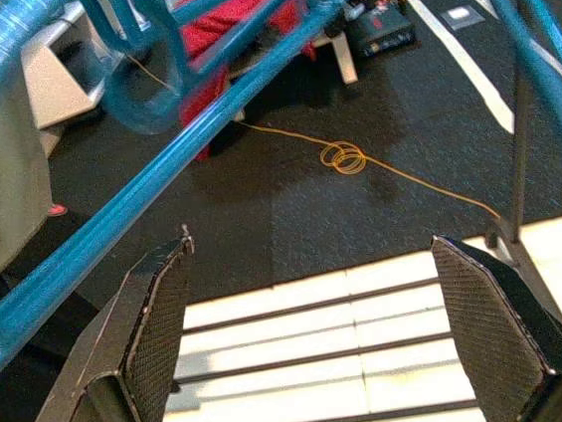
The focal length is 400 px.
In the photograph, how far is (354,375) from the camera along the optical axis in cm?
82.4

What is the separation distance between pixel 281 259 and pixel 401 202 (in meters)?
0.337

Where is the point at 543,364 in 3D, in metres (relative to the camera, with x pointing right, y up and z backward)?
(0.044, -0.026, -0.069)

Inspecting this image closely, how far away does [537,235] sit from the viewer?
85.7cm

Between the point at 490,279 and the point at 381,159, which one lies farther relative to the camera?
the point at 381,159

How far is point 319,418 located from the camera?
0.793m

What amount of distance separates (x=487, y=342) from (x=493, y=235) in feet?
2.908

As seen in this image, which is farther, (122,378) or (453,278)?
(453,278)

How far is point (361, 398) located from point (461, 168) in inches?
23.91

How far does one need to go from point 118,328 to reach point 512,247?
0.802m

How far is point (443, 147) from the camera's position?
43.13 inches

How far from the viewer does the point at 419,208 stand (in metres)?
0.997

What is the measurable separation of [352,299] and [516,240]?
13.88 inches

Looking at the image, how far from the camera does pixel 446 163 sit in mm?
1057

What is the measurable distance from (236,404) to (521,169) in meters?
0.708

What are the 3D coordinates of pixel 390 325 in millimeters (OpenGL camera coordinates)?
(228, -240, -859)

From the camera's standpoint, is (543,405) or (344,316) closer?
(543,405)

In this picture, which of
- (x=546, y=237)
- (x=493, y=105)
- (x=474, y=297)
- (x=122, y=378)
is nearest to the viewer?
(x=122, y=378)

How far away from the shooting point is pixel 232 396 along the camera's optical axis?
87.7 cm

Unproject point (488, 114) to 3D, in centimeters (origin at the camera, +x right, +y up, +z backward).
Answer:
(57.8, 26.8, -111.9)

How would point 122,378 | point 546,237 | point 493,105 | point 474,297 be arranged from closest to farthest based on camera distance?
point 122,378, point 474,297, point 546,237, point 493,105

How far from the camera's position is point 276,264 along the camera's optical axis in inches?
40.72

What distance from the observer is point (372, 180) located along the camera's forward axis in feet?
3.624
